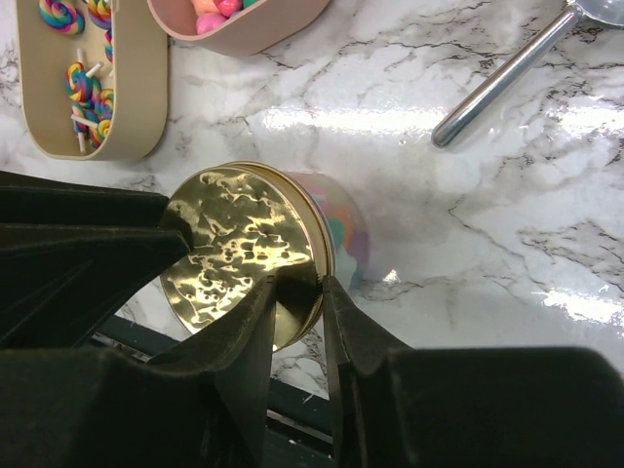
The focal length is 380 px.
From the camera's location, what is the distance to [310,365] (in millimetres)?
230

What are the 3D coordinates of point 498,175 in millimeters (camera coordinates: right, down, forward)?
(82, -27, 170)

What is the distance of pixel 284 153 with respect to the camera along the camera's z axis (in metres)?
0.220

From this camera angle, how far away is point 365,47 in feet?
0.625

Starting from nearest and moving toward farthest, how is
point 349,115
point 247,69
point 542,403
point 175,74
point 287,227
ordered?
point 542,403 → point 287,227 → point 349,115 → point 247,69 → point 175,74

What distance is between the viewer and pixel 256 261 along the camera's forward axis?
0.506ft

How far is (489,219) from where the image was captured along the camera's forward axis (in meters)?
0.174

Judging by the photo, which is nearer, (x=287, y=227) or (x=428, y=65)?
(x=287, y=227)

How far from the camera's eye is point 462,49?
170 millimetres

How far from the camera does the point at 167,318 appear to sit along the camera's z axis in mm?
286

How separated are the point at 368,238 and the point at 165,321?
175 mm

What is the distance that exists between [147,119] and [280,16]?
112mm

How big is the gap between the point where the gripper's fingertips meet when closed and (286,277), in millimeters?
6

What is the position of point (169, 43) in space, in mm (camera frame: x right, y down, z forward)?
(-96, -127, 249)

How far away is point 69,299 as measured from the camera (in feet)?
0.463

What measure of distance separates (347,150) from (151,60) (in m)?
0.137

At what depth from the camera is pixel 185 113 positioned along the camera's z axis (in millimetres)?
251

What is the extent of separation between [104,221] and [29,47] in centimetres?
19.3

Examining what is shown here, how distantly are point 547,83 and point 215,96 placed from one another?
0.588ft

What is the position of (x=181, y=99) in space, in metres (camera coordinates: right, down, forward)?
(-0.088, -0.090, 0.251)

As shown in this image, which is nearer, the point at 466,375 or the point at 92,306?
the point at 466,375

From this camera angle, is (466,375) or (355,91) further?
(355,91)

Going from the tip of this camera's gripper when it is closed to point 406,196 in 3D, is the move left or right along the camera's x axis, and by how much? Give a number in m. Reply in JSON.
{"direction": "right", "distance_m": 0.052}

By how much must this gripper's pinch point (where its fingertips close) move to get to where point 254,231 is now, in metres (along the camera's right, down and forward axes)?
(-0.018, -0.021, 0.004)

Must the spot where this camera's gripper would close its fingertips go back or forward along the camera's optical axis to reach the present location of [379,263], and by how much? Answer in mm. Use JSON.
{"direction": "forward", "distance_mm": 52}

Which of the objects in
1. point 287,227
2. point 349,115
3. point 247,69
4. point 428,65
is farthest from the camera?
point 247,69

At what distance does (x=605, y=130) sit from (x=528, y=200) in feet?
0.124
